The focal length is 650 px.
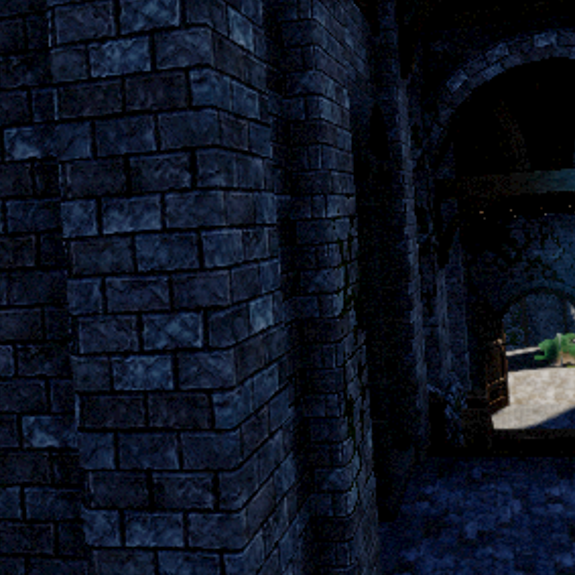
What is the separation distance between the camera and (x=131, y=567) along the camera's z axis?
340 centimetres

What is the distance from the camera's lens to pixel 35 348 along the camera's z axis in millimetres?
3792

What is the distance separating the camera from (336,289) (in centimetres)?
495

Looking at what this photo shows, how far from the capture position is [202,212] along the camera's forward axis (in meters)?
3.06

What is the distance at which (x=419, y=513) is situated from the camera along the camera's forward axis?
7.54 meters

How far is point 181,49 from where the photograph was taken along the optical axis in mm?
2993

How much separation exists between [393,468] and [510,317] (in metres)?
37.0

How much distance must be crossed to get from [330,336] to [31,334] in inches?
80.5

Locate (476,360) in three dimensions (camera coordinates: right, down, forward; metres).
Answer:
(6.20, 2.28, 20.65)

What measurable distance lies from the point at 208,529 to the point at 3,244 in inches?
73.6

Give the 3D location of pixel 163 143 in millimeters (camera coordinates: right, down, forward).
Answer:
(-553, -687, 3080)

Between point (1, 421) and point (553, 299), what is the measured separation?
4452 cm

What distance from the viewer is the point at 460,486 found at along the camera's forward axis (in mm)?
8072

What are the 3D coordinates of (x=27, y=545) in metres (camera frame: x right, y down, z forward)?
(-1.36, 1.36, 3.95)

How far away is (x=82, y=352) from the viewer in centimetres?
335

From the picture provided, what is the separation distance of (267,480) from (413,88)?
9.00 meters

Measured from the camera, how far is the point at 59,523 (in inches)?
152

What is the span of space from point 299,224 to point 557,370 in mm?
22277
